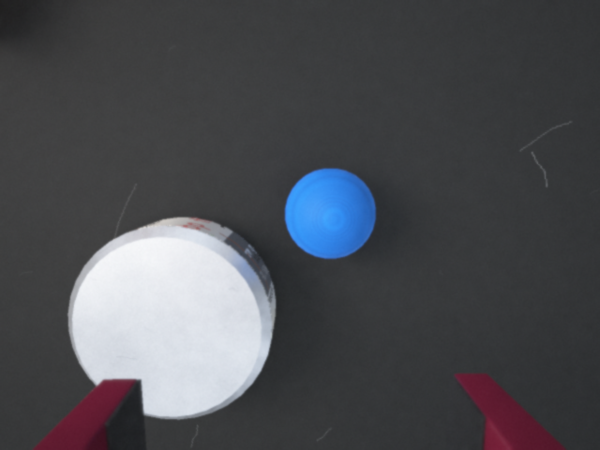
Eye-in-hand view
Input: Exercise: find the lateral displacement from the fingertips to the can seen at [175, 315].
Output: Looks like 1.9 inches to the left.
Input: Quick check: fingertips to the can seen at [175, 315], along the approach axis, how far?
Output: I'd say 2.1 inches.
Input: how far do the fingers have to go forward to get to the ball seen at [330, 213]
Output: Approximately 1.9 inches.
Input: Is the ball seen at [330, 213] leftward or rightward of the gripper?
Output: Going by the photo, right.
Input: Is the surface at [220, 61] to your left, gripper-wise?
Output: Yes.
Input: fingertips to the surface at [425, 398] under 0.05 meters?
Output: No.
